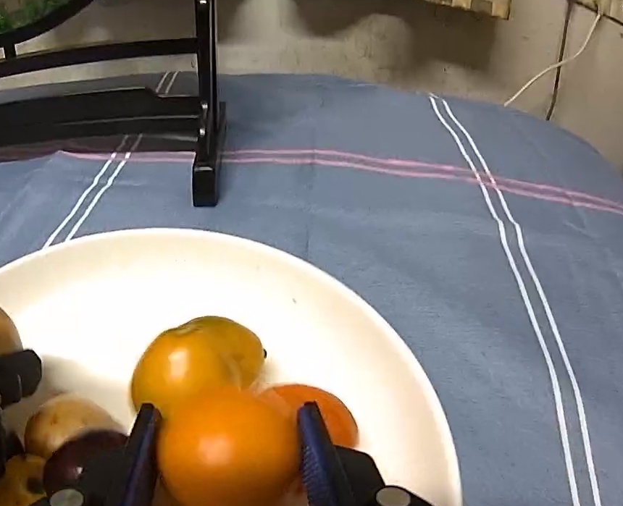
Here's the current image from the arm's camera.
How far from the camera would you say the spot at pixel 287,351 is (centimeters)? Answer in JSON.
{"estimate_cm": 20.2}
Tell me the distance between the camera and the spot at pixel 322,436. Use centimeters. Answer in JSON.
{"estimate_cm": 9.7}
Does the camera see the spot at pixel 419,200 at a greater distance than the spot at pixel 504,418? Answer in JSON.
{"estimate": true}
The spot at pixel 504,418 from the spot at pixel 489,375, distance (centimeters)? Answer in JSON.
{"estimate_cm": 2.5}
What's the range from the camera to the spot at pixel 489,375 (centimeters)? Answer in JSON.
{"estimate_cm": 20.7}
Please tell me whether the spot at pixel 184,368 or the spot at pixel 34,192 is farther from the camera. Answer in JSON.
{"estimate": "spot at pixel 34,192"}
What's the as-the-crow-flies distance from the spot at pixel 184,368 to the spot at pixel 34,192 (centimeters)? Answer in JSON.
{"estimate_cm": 27.2}
